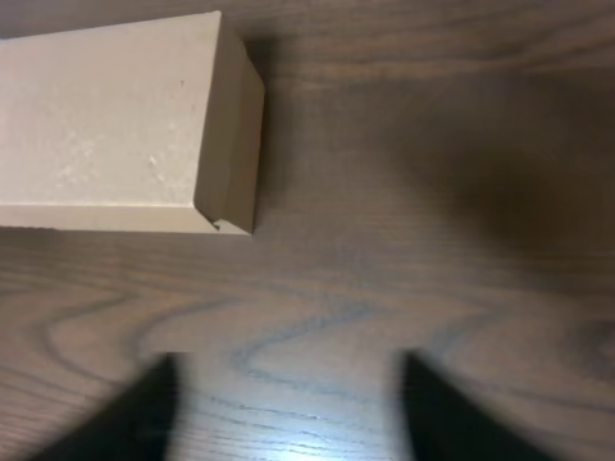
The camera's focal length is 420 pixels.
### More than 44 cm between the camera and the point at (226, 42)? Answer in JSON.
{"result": false}

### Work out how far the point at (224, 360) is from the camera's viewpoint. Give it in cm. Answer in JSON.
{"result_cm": 31.7}

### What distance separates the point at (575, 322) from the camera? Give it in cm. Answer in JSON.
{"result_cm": 27.6}

